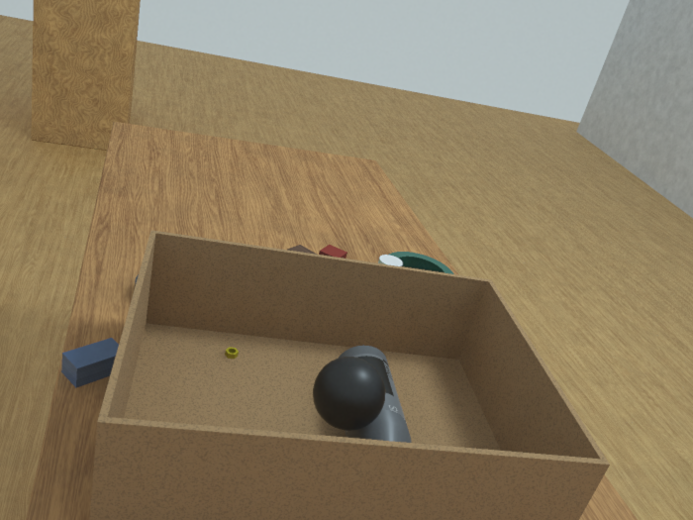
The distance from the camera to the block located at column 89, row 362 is 0.646 m.
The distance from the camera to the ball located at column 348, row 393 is 0.572 m.
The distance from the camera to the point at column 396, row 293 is 0.785 m.
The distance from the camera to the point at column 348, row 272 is 0.763 m.
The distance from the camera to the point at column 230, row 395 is 0.683 m.
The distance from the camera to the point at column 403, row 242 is 1.140 m.
